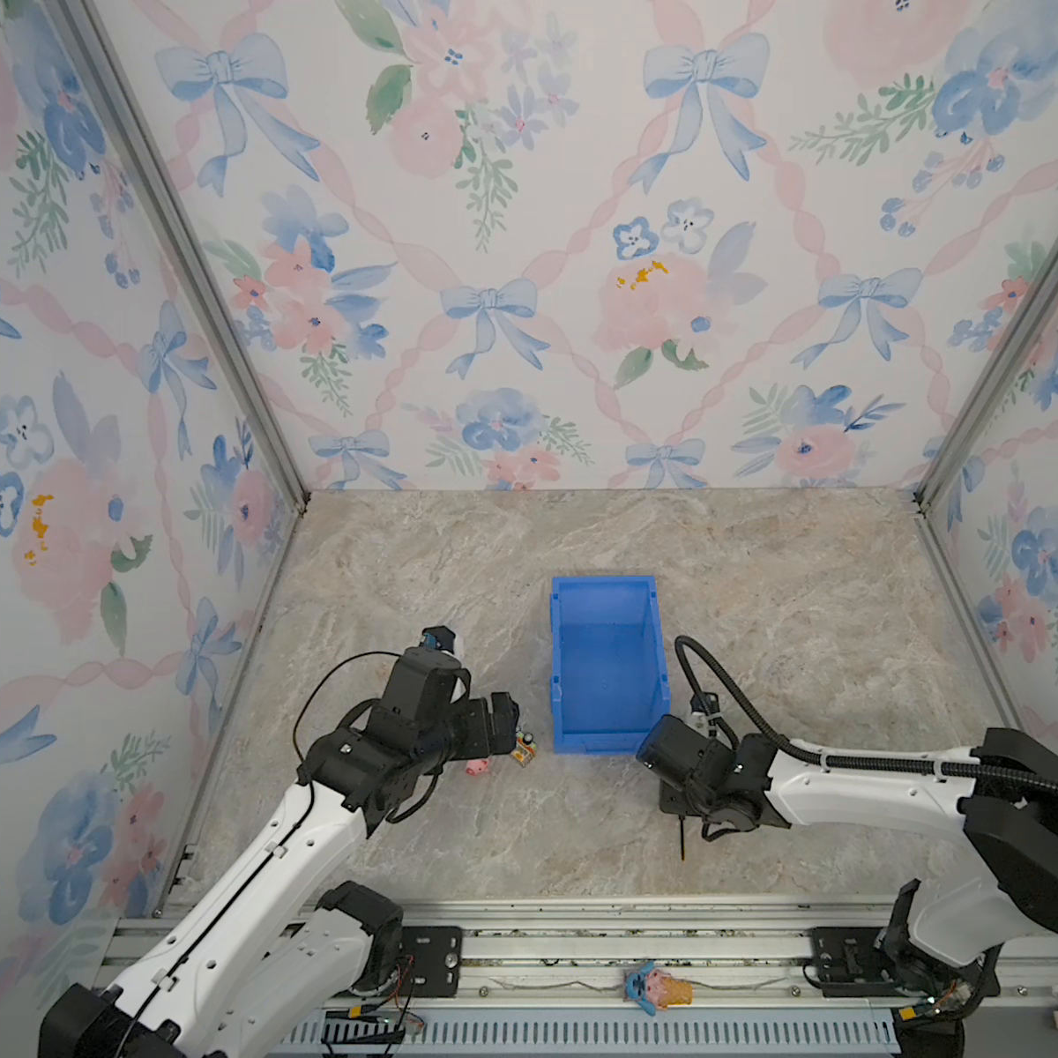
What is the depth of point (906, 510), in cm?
122.2
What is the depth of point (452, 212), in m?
0.88
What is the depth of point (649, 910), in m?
0.82
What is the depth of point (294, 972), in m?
0.56
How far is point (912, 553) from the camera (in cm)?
113.8
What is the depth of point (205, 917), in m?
0.45
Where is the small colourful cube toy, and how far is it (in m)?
(525, 750), 0.893 m
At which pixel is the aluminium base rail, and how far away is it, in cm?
(681, 976), 74.8 cm
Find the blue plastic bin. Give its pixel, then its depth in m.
(609, 679), 0.996 m
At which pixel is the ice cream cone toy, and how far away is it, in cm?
(651, 988), 71.3 cm
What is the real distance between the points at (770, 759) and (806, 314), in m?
0.69
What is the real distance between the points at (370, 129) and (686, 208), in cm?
40.8
